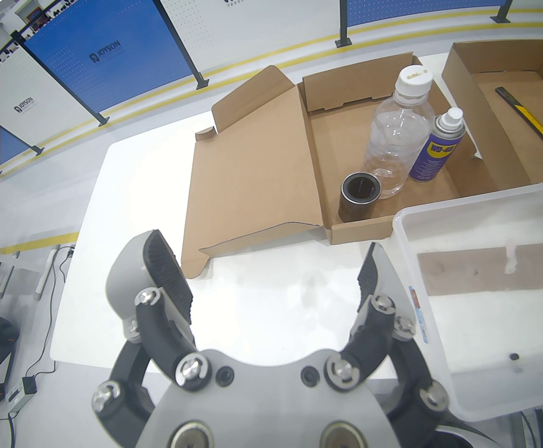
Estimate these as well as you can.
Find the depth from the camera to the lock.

No lock in view, so I can't say.

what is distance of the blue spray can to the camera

Depth: 25.9 cm.

